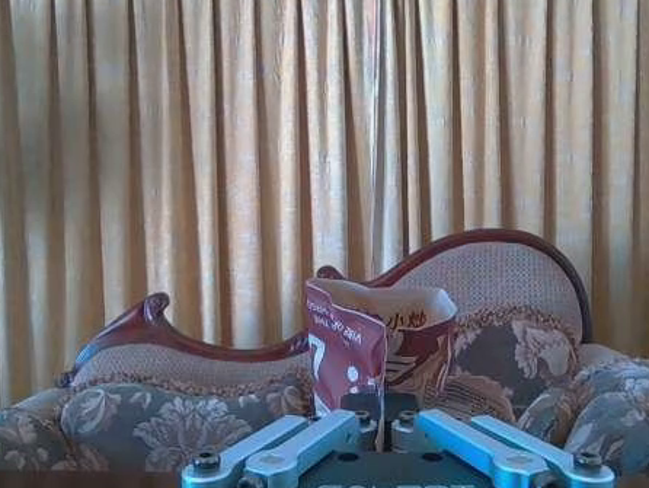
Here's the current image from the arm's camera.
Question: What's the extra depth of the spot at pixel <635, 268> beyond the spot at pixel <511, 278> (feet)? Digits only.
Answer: 1.8

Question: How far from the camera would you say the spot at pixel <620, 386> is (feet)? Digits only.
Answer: 4.2

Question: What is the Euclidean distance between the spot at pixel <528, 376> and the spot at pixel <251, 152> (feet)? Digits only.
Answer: 4.7

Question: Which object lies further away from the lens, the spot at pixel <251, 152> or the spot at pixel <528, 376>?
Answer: spot at pixel <251, 152>

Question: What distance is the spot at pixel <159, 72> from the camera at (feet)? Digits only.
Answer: 7.9

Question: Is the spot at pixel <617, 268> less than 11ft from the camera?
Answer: Yes.

